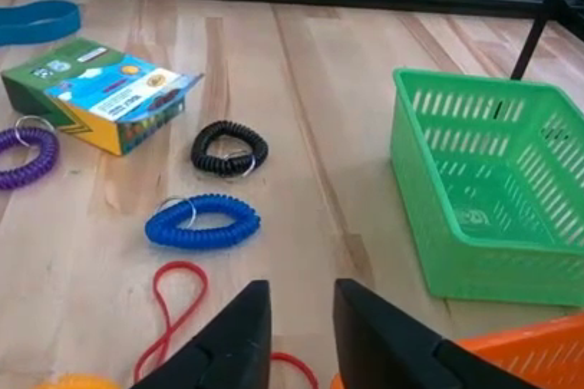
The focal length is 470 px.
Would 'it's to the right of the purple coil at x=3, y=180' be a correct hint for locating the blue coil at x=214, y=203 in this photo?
Yes
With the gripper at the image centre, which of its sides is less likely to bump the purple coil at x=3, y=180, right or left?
Right
